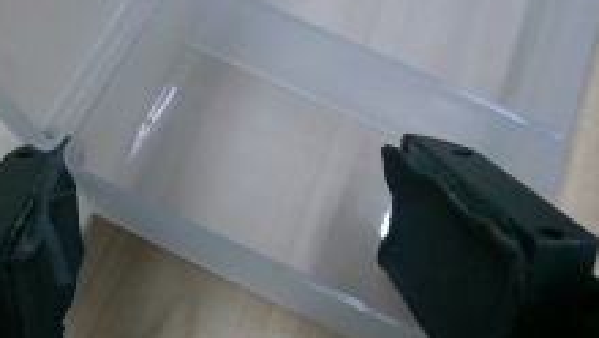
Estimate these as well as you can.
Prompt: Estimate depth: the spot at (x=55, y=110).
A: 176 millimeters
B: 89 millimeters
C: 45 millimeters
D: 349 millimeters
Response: B

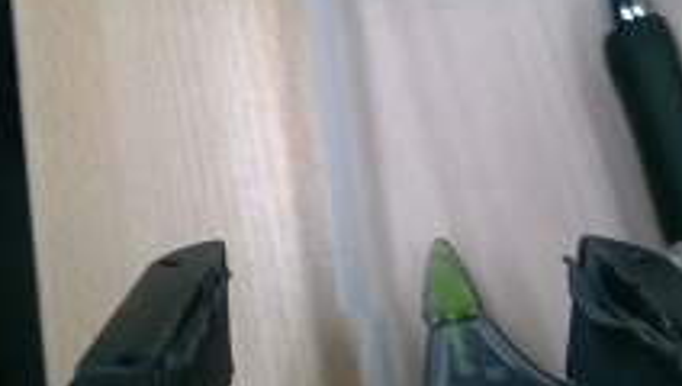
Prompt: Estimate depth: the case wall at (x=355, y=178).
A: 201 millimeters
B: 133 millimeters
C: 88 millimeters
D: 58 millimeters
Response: B

